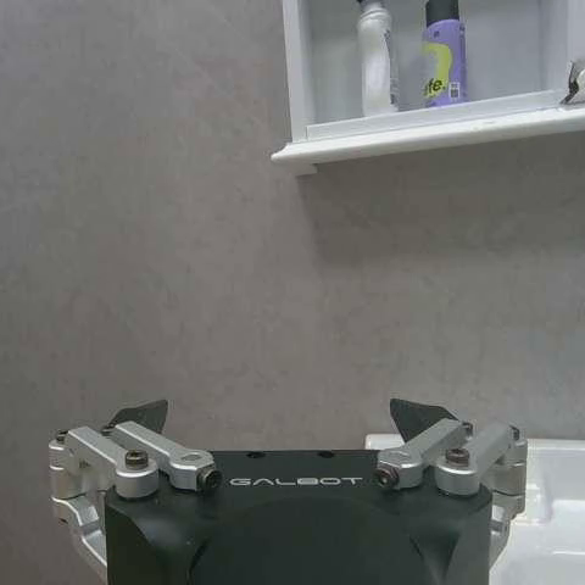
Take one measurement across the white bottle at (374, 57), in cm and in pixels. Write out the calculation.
Real size ≈ 3.4 cm
Edge pixels: (363, 58), (393, 56)
Size in pixels = √((393 - 363)² + (58 - 56)²) = 30 px
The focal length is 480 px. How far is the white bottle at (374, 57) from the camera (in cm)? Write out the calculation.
Depth = focal length · real size / size in pixels = 480 · 3.4 / 30 = 54.4 cm
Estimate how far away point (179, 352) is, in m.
0.744
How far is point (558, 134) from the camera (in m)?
0.557
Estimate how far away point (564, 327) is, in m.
0.583
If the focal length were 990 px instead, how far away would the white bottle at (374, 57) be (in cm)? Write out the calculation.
Depth = focal length · real size / size in pixels = 990 · 3.4 / 30 = 112.2 cm
